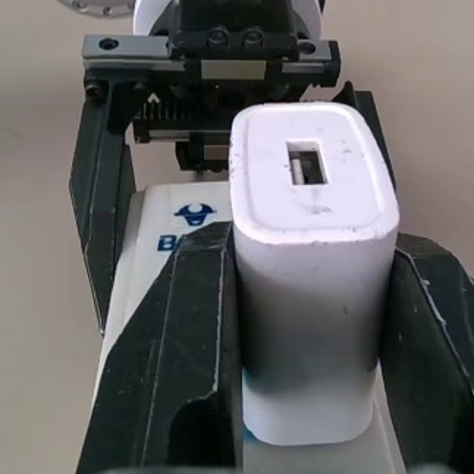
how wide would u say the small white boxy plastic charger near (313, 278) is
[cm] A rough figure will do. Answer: about 2 centimetres
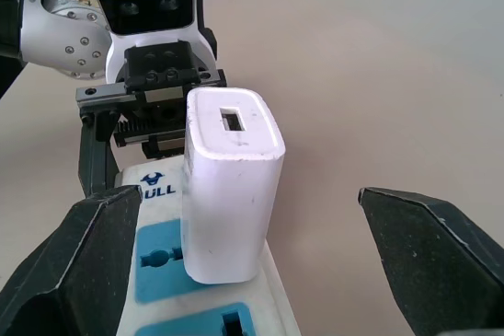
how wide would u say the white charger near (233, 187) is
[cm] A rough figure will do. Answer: about 3 centimetres
